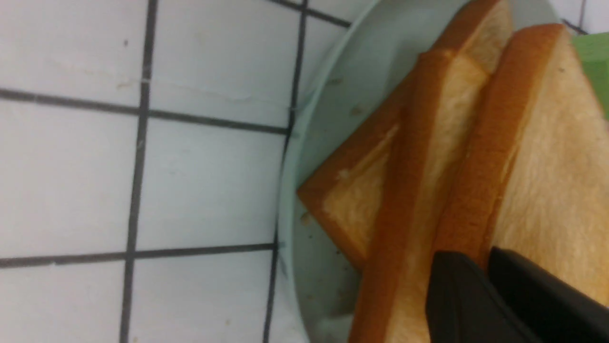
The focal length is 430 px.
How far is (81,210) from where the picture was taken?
0.119 m

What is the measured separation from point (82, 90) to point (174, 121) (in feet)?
0.084

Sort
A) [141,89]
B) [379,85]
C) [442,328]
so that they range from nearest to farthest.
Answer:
[442,328], [141,89], [379,85]

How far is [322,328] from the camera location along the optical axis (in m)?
0.166

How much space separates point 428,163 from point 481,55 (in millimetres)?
59

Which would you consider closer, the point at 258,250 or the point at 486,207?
the point at 486,207

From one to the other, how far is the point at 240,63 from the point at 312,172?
45 mm

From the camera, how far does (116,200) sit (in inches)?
4.86

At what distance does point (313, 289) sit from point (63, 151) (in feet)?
0.321

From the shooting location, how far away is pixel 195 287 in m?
0.142

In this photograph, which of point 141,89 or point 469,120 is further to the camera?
point 469,120

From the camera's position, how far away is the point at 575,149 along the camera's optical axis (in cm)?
14.2

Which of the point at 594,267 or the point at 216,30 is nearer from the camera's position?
the point at 216,30

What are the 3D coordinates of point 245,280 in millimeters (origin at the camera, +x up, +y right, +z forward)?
(-37, -22, 152)

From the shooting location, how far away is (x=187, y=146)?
0.436 feet

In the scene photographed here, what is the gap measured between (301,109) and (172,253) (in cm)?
6.6

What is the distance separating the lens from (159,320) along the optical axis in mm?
136

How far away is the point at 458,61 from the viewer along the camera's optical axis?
0.144 metres

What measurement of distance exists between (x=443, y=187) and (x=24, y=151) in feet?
0.394

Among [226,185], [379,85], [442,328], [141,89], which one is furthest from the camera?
[379,85]

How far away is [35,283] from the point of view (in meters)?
0.115

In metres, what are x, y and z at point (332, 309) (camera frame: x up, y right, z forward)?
(-0.052, 0.010, 0.170)

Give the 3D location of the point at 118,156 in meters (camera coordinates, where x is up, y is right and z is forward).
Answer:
(0.006, -0.053, 0.122)
